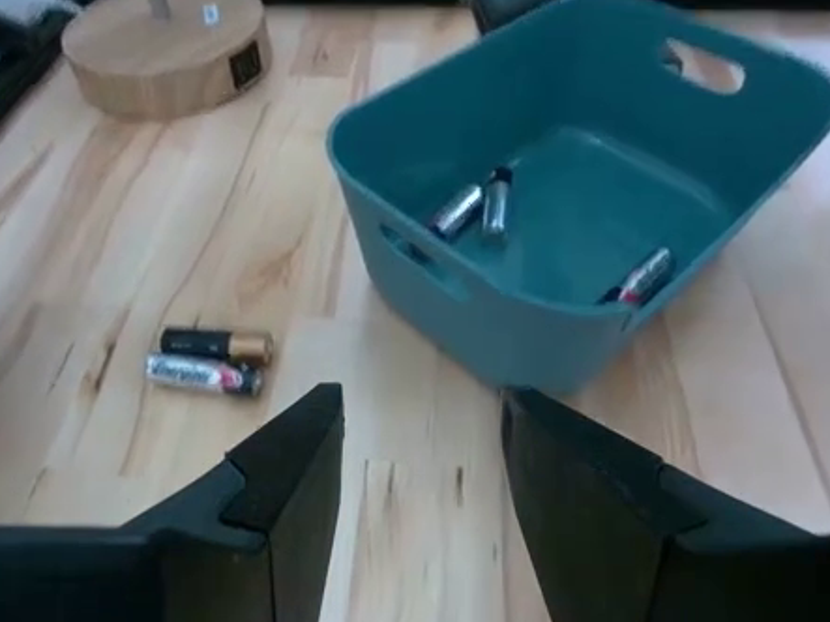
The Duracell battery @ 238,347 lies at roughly twenty-six centimetres from the camera.
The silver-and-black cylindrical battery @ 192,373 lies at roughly twenty-six centimetres from the camera.
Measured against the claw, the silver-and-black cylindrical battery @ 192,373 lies left.
